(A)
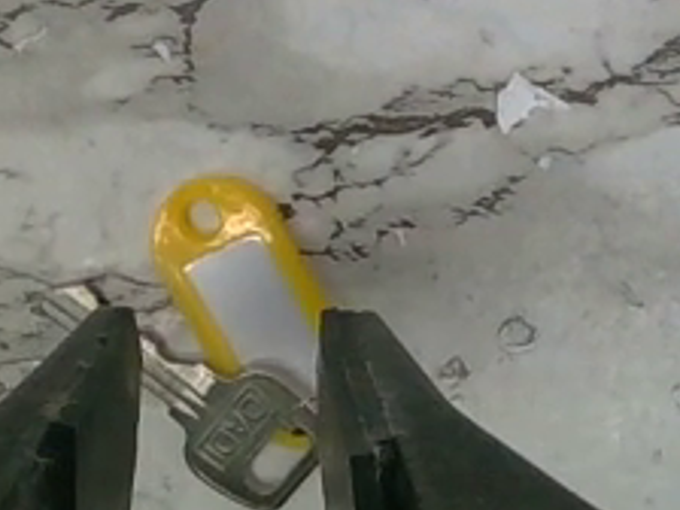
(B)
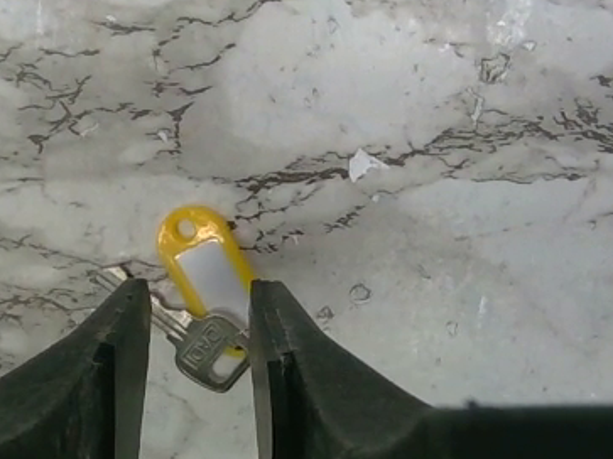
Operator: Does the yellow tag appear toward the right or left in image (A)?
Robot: left
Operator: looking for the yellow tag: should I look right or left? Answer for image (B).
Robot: left
